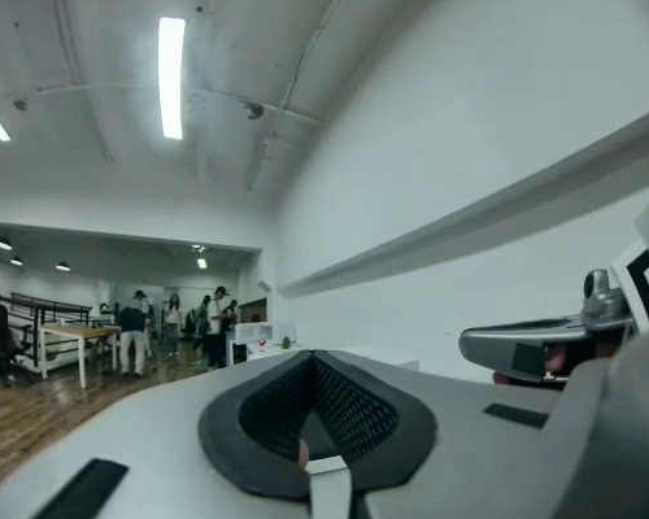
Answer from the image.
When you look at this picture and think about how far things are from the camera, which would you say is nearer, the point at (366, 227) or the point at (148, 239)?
Of the point at (366, 227) and the point at (148, 239), the camera is closer to the point at (366, 227).

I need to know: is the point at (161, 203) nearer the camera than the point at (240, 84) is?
no

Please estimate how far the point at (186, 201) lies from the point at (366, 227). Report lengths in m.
A string stretched from the point at (186, 201) to the point at (366, 227) would measure 2.69 m.

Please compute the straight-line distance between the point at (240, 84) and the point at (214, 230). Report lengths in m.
Measured point to point, the point at (240, 84) and the point at (214, 230) are 1.90 m apart.

